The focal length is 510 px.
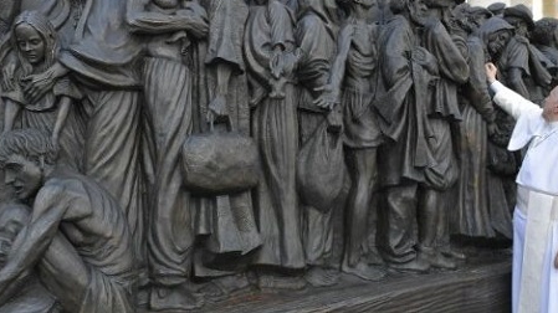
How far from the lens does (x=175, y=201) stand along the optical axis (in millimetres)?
2747

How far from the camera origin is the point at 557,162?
317cm

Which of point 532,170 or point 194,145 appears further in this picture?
point 532,170

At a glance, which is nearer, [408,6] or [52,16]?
[52,16]

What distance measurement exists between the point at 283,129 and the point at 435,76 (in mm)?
1245

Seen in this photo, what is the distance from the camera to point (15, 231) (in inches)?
89.9

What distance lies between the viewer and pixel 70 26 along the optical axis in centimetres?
281

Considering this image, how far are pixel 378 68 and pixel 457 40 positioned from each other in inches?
31.5

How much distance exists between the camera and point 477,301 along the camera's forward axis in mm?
3483

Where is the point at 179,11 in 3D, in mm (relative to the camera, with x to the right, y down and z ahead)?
(-558, -813, 2796)

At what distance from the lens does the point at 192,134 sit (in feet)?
9.24

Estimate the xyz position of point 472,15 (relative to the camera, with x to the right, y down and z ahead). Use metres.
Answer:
(1.72, -1.26, 4.47)

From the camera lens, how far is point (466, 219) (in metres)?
3.85

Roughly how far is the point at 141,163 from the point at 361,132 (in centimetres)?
144

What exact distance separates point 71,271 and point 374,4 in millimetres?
2854

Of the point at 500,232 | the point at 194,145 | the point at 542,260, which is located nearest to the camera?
the point at 194,145

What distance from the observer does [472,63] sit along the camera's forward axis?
386 cm

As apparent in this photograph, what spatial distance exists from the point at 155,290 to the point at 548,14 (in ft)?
112

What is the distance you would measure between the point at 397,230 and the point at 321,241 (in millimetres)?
609

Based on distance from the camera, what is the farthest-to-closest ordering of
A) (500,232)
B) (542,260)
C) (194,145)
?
(500,232) → (542,260) → (194,145)

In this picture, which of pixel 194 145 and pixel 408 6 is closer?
pixel 194 145

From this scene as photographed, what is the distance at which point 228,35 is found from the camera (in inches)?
115

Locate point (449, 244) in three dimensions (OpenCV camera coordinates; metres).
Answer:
(1.26, 0.65, 3.79)
